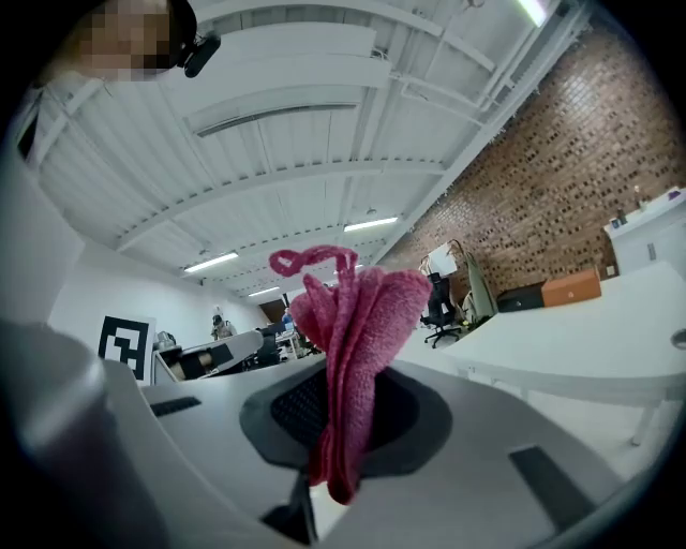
Query: How far does point <272, 312> lie from the point of view of this shot?
a. 5.82 meters
b. 4.09 meters
Result: a.
Query: How far does point <474, 323> lie from the point of view of this shot?
a. 2.98 meters
b. 2.02 meters
Result: b.
Query: How far does point <478, 224> lie from the point of view of this shot?
a. 3.91 meters
b. 1.12 meters
c. 7.28 meters
d. 2.09 meters
Result: d.
Query: How far does point <414, 267> lie from the point of view of this shot?
a. 2.18 meters
b. 7.65 meters
c. 4.09 meters
Result: c.
Query: How far does point <264, 269> lie from the point of view of this shot?
a. 3.24 meters
b. 7.07 meters
c. 10.44 meters
d. 4.78 meters
Result: d.
